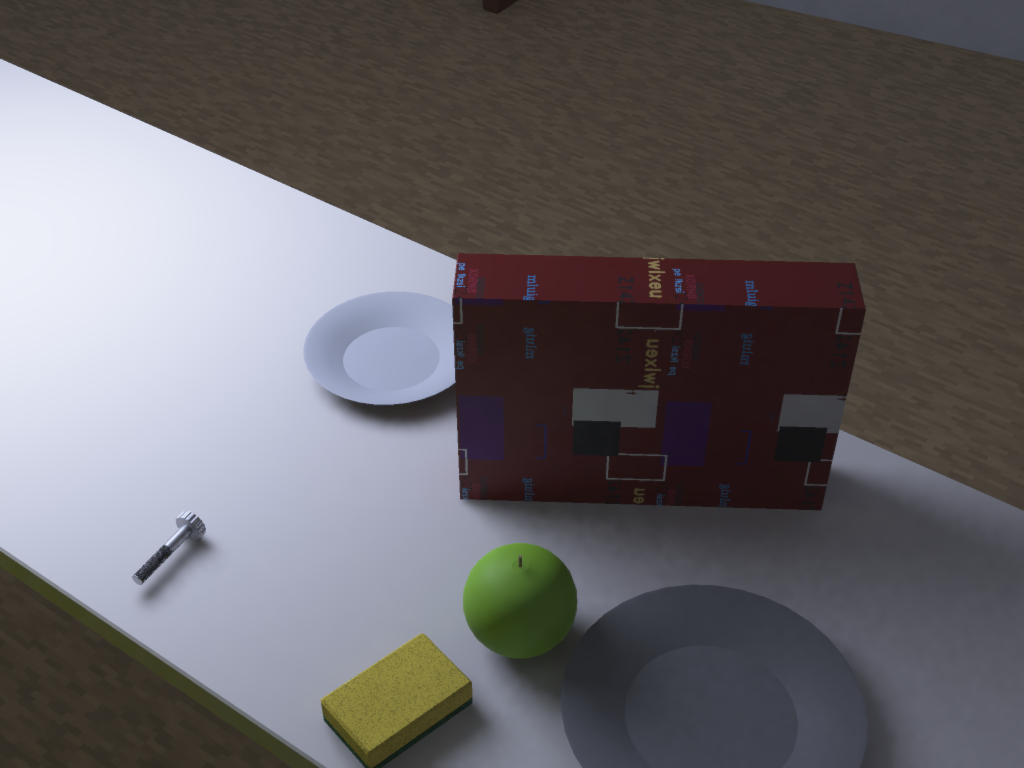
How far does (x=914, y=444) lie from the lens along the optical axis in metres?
2.262

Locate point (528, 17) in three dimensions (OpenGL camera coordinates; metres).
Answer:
(0.041, 0.901, -3.362)

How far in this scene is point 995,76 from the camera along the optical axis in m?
3.147

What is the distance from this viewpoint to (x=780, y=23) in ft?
10.948

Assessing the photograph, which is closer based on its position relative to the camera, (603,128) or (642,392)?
(642,392)

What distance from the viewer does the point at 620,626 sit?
99.0cm

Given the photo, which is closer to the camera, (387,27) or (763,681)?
(763,681)

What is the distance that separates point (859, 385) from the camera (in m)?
2.369

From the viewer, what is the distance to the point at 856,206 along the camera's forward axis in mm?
2765

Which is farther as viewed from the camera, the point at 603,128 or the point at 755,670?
the point at 603,128

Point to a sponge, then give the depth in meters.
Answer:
(397, 702), 0.930 meters

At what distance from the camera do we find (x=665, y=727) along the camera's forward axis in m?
0.940

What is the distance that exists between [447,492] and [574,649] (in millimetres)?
196

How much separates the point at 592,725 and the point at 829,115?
2341mm

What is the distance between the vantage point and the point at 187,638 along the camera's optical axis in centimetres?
100.1

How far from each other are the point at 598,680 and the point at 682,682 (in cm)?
6.0

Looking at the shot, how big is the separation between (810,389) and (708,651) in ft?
0.673

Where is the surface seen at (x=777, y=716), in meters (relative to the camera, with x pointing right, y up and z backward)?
(0.184, -0.230, -0.946)

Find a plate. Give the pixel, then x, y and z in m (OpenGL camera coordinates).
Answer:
(383,348), at (-0.116, 0.032, -1.234)
